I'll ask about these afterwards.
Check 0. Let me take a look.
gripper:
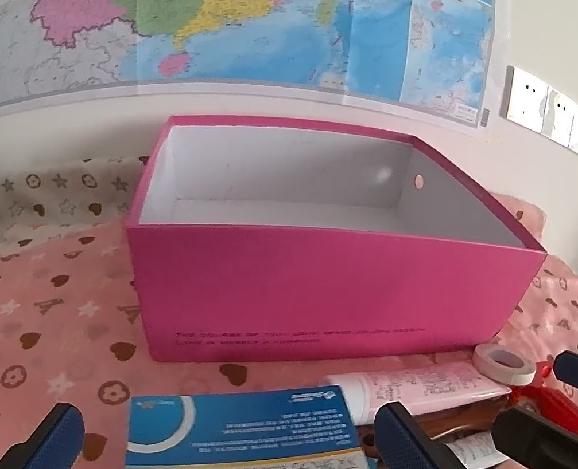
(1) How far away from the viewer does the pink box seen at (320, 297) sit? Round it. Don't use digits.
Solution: twenty centimetres
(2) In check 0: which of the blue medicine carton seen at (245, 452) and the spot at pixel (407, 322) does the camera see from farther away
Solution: the spot at pixel (407, 322)
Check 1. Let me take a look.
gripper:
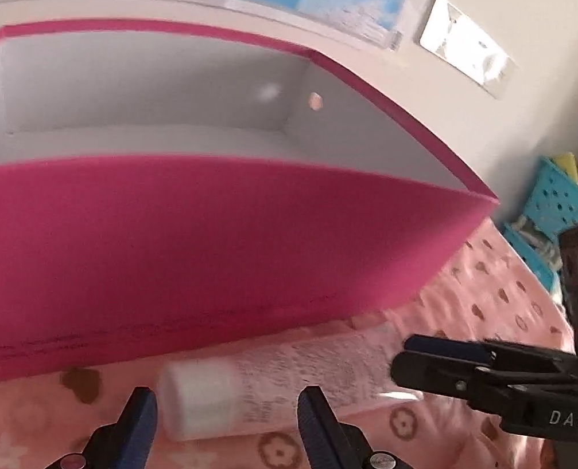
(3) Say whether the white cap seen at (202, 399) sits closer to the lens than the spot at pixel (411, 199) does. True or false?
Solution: true
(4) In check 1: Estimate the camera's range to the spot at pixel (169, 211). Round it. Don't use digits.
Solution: ten centimetres
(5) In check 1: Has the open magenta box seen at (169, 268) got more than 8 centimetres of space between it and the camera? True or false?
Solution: true
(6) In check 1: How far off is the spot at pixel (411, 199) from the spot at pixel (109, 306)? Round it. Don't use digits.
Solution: thirteen centimetres
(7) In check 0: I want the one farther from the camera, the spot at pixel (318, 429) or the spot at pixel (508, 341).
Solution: the spot at pixel (508, 341)
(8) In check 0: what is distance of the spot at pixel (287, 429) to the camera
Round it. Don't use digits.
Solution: fourteen centimetres
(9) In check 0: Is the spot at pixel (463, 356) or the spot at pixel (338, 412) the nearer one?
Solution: the spot at pixel (338, 412)
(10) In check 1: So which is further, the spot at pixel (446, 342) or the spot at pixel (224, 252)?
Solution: the spot at pixel (446, 342)
